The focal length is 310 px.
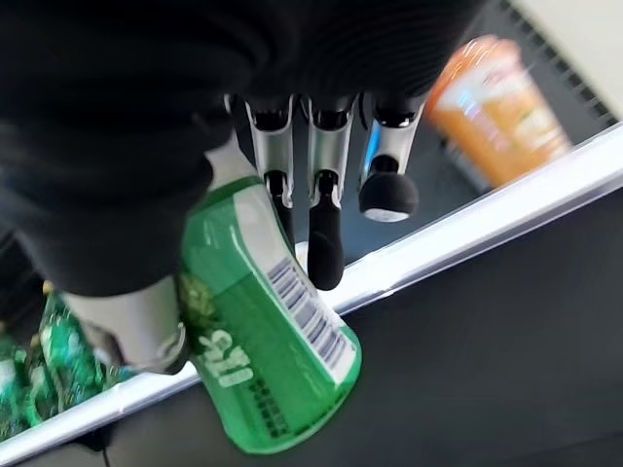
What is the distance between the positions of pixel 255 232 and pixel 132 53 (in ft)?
0.175

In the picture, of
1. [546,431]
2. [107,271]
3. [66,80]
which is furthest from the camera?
[546,431]

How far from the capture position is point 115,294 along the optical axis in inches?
2.71

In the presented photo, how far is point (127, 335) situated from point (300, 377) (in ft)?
0.165

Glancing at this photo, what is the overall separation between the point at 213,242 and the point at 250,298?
0.019 m

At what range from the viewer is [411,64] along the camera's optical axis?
6.6cm

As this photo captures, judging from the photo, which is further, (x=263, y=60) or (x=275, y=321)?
(x=275, y=321)

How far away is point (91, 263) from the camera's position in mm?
62

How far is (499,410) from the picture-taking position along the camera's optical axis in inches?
12.61

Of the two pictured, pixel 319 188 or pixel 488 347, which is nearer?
pixel 319 188

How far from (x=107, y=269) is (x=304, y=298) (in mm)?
54

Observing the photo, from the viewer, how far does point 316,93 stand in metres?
0.072

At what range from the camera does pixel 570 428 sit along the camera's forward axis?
0.296 metres

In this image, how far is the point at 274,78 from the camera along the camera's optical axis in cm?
6.4

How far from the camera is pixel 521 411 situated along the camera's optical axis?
31.3cm

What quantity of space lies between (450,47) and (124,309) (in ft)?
0.305

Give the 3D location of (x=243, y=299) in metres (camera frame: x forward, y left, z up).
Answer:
(0.090, 0.016, -0.015)

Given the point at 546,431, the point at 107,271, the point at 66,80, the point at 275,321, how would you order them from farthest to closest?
1. the point at 546,431
2. the point at 275,321
3. the point at 107,271
4. the point at 66,80

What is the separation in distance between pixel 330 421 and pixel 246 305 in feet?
1.186

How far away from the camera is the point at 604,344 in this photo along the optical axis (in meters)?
0.291

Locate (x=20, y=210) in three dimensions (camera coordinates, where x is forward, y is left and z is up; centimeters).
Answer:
(5.4, 4.8, 0.7)

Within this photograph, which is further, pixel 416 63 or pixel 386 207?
pixel 386 207

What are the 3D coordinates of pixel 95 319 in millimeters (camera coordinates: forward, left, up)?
(73, 47, -17)
